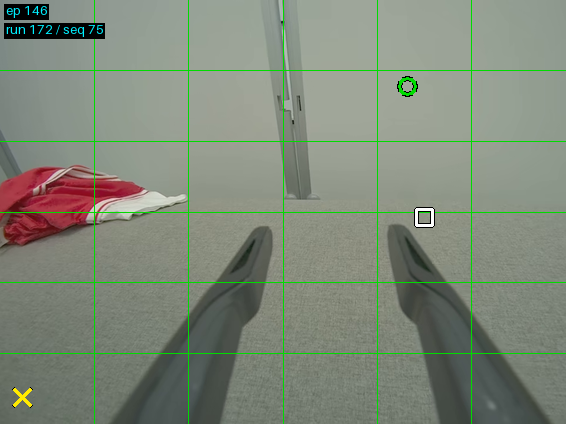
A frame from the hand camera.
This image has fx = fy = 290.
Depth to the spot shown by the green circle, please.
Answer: That's 61.9 centimeters.
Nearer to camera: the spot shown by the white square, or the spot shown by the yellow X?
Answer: It looks like the spot shown by the yellow X is nearer.
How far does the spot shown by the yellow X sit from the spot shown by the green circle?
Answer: Just about 75.0 centimeters.
